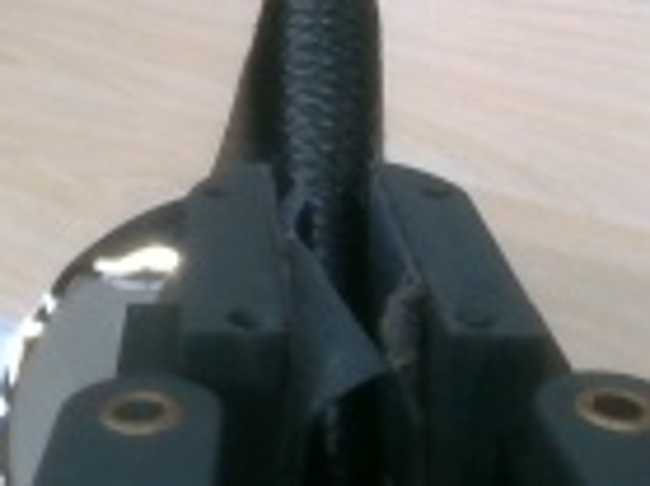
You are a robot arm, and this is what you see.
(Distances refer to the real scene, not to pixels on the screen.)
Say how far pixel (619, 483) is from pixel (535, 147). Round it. About 35 centimeters, straight-line.
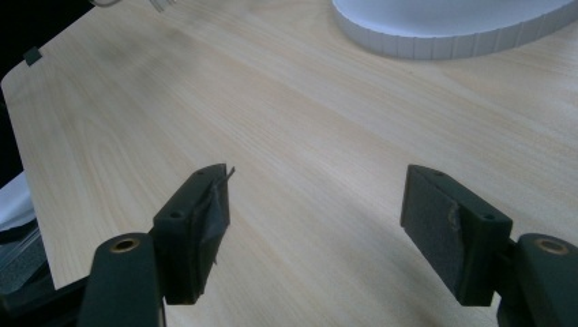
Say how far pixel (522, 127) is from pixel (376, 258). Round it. About 9 centimeters, straight-line.
